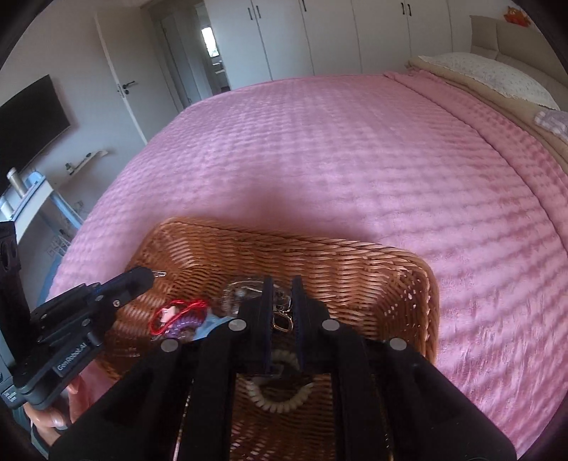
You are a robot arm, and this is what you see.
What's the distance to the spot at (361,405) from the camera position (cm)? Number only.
4
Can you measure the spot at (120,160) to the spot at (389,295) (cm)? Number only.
215
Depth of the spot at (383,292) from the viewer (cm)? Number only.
17
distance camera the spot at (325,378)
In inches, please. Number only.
6
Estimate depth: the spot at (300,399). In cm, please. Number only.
13
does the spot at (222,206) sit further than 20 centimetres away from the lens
Yes.
